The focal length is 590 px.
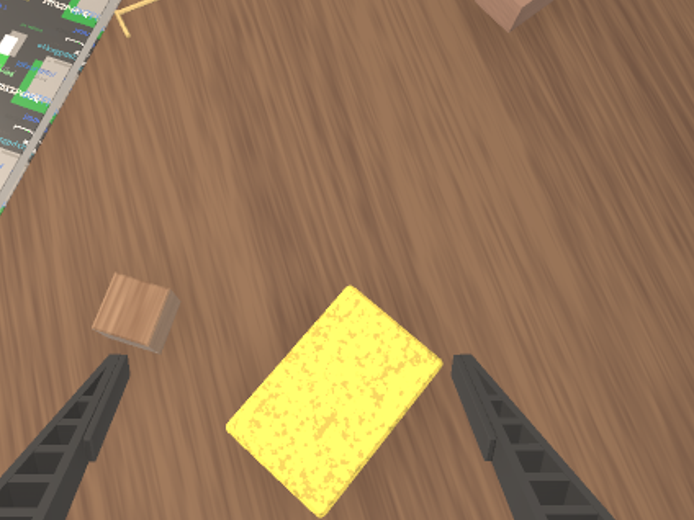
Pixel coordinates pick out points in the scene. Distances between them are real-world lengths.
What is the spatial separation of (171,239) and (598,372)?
0.811ft

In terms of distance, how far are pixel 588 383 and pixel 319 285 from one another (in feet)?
0.504

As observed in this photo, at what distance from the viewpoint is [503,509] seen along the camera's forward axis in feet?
1.021

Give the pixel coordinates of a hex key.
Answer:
(146, 2)

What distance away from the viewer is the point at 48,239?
32.8 cm

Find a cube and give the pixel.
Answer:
(136, 313)

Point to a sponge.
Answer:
(334,399)

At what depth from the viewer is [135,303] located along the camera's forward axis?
293 millimetres

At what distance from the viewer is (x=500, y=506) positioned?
31.2 centimetres

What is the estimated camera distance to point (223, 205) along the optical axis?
1.128ft

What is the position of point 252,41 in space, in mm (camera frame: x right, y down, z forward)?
(-62, -142, 377)

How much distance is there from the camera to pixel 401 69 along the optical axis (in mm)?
380

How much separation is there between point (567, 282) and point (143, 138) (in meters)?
0.263

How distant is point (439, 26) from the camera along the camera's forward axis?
39.2 centimetres

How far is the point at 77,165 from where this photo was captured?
0.343 meters

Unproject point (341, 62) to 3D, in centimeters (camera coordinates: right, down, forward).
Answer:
(-0.4, -12.7, 37.8)
